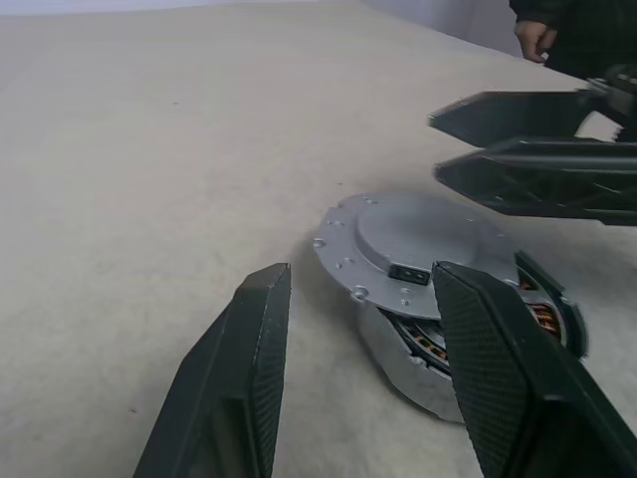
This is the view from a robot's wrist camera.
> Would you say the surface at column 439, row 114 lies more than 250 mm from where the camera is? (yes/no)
no
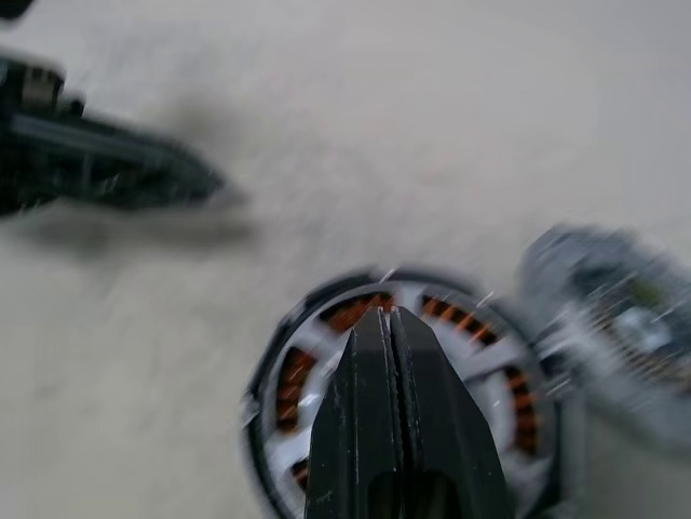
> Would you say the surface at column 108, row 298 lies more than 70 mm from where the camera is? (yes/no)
yes
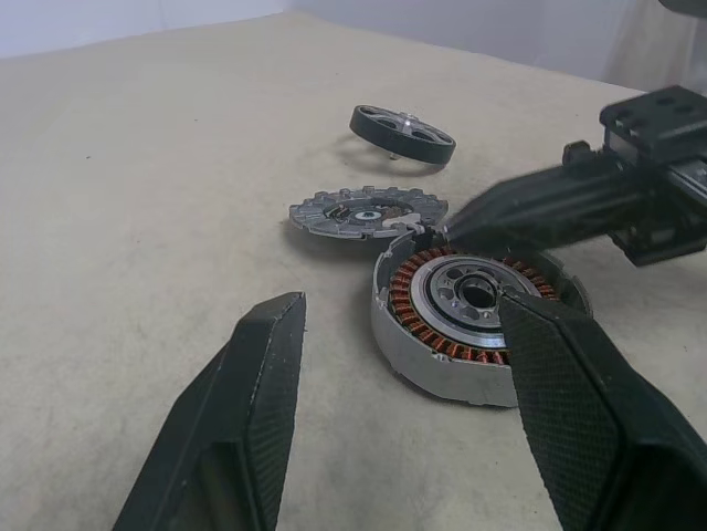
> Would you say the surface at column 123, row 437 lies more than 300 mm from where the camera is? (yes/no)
no
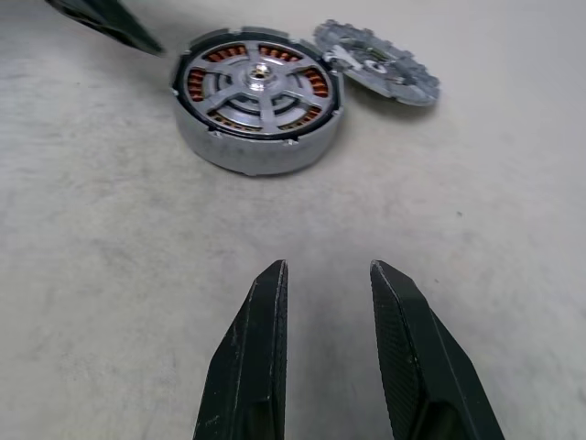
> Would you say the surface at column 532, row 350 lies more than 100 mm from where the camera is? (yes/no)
yes
